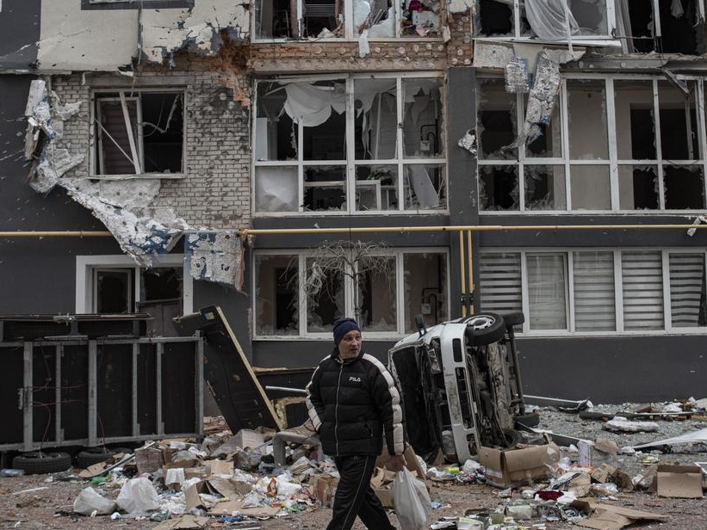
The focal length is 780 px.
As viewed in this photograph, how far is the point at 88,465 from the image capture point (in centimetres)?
860

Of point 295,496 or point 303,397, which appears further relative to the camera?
point 303,397

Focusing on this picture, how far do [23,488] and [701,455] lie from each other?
7.30 metres

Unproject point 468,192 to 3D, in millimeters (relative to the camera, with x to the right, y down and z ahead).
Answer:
(1891, -1206, 13013)

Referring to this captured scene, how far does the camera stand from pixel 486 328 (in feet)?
26.6

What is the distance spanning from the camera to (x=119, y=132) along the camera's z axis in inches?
522

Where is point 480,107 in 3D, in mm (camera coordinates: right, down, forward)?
(2253, -2821, 14029)

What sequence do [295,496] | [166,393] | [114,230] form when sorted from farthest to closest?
[114,230] > [166,393] > [295,496]

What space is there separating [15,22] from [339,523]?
11390 mm

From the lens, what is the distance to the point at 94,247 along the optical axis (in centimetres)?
1271

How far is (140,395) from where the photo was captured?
891cm

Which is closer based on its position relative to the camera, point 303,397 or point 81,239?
point 303,397

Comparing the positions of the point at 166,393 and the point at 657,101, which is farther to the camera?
the point at 657,101

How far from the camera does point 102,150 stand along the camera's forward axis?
13.2 meters

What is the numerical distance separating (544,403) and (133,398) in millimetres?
6692

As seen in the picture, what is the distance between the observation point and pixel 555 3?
13.4 meters

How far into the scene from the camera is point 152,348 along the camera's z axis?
8.97m

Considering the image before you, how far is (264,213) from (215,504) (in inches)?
269

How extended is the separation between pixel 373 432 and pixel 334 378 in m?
0.42

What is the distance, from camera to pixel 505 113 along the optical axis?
14.2 meters

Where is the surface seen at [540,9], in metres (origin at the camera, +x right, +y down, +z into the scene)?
(3.17, -4.33, 13.38)

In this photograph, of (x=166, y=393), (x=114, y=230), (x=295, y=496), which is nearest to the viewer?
(x=295, y=496)

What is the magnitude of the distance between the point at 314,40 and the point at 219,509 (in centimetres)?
865
